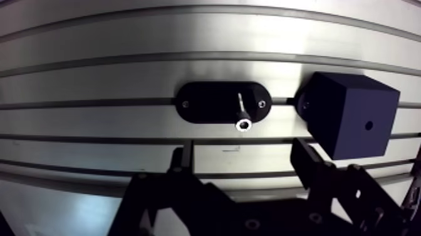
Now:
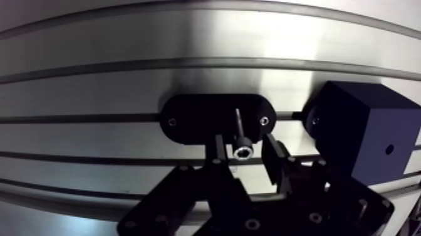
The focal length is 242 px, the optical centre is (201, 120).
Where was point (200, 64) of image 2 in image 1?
[208, 57]
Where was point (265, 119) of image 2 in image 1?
[262, 103]
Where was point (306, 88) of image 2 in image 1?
[296, 77]
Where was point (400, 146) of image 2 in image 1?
[378, 124]
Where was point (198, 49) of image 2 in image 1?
[205, 45]
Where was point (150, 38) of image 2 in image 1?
[168, 35]
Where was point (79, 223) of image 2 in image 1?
[96, 202]
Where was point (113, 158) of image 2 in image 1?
[131, 139]
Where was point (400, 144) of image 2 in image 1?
[378, 122]
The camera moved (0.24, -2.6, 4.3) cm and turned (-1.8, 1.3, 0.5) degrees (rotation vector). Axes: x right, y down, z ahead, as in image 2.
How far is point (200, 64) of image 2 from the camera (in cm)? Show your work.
Same point in image 1: (208, 57)
Lens distortion: small
With the camera's turn undone = (208, 57) rotated by (1.8, -1.3, -0.5) degrees = (202, 49)
Parallax in y = 49 - 64 = -15 px
Pixels from centre = 49 - 120 = -71 px
Depth = (focal length * move down - pixels from centre * move ahead) / parallax = (242 * (-2.6) - (-71) * 4.3) / (-15) = (-629.2 - (-305.3)) / (-15) = -323.9 / (-15) = 21.6 cm
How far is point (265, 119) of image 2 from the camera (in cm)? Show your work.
Same point in image 1: (262, 103)
Lens distortion: small
With the camera's turn undone = (262, 103) rotated by (1.8, -1.3, -0.5) degrees = (256, 95)
Parallax in y = 95 - 119 = -24 px
Pixels from centre = 95 - 120 = -25 px
Depth = (focal length * move down - pixels from centre * move ahead) / parallax = (242 * (-2.6) - (-25) * 4.3) / (-24) = (-629.2 - (-107.5)) / (-24) = -521.7 / (-24) = 21.7 cm
